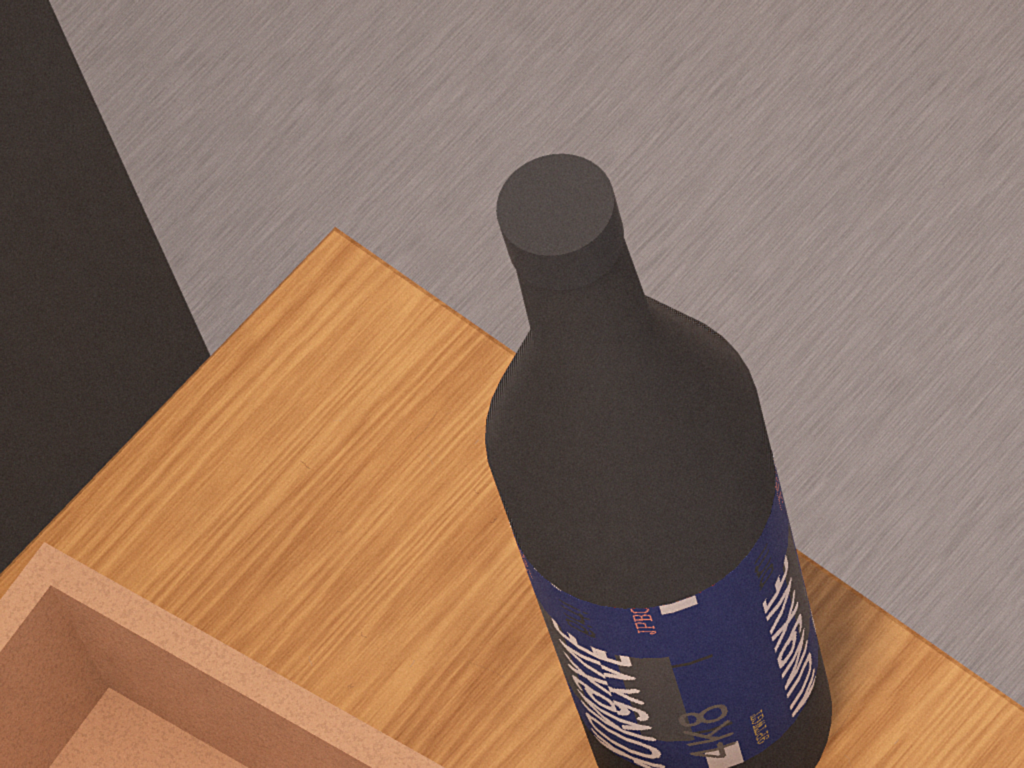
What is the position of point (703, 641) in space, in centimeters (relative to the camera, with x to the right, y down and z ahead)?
(5.4, 7.2, 124.1)

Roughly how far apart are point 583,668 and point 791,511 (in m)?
1.205

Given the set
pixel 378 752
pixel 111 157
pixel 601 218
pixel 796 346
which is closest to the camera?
pixel 601 218

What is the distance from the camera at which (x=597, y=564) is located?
3.928ft

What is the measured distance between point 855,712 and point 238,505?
21.6 centimetres

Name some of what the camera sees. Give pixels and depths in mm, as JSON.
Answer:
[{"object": "bottle", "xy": [647, 502], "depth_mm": 1178}]

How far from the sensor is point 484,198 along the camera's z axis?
8.546 ft

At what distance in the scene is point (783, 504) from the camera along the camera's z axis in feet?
4.092

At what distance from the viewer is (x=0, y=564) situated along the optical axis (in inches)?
68.20

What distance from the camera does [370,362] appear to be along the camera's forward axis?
4.752ft

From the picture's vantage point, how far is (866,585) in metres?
2.438

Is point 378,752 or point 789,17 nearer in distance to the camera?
point 378,752

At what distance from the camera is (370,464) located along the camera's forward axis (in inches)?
56.28

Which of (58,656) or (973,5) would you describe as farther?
(973,5)

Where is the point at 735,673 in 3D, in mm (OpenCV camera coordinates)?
(64, 83, 1265)

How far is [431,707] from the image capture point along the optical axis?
4.536ft

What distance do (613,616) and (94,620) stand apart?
0.196 metres

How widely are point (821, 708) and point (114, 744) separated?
226mm
